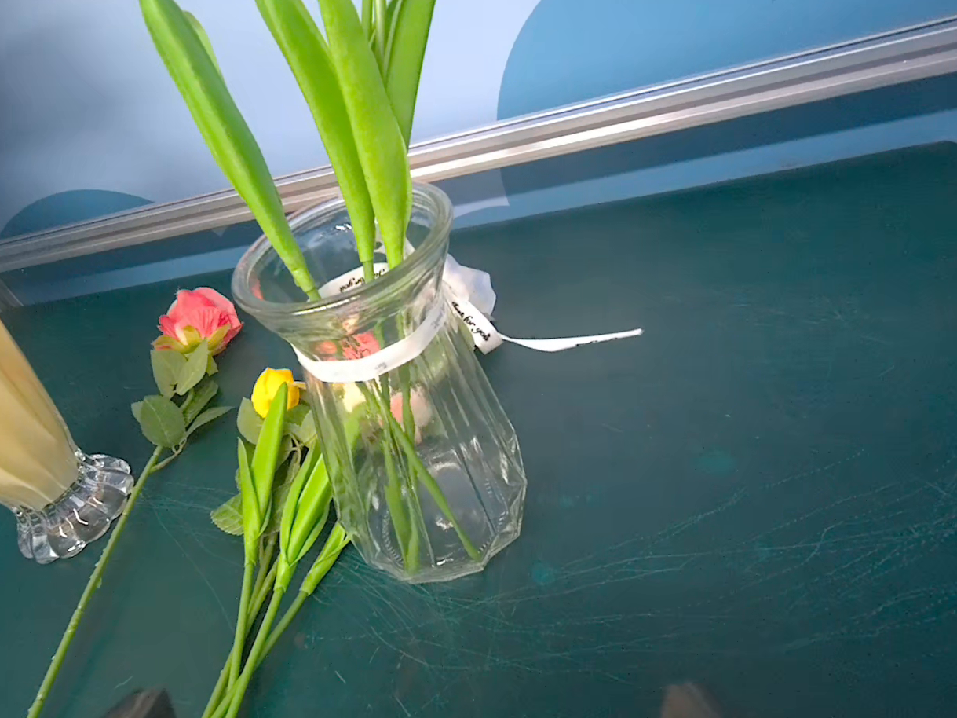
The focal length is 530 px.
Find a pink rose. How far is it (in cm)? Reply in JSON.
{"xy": [200, 317], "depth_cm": 50.8}
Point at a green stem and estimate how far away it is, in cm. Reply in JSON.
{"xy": [96, 579], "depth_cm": 37.9}
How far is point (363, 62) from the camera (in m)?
0.196
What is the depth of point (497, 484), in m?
0.276
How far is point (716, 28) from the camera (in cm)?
43.9
